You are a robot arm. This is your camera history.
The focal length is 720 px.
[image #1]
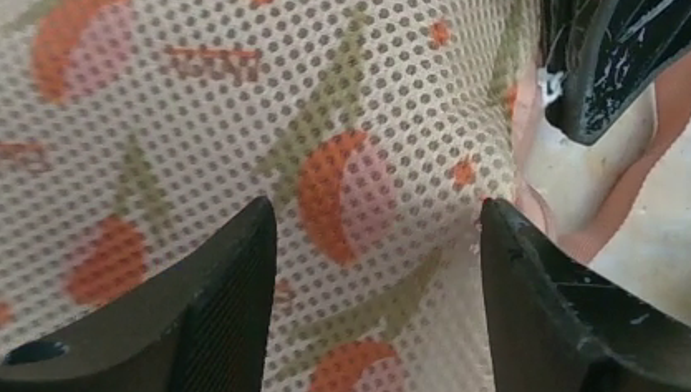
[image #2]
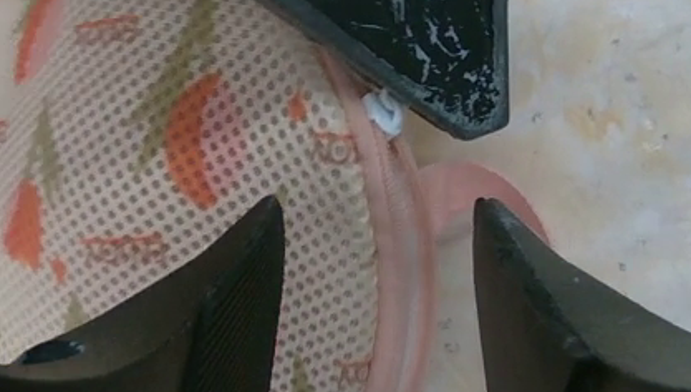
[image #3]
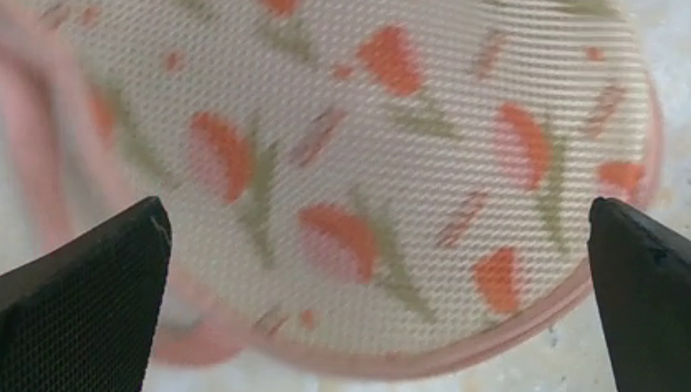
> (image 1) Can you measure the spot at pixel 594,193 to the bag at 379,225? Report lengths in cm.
11.3 centimetres.
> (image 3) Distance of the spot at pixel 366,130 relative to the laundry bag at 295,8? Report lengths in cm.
4.5 centimetres.
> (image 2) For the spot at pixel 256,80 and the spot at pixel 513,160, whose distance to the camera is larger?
The spot at pixel 513,160.
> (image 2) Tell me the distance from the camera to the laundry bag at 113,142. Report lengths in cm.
17.3 centimetres.
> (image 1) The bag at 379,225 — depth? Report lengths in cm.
15.4 centimetres.
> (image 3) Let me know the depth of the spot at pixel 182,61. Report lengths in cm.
23.0 centimetres.
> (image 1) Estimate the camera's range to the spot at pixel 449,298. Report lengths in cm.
16.1 centimetres.
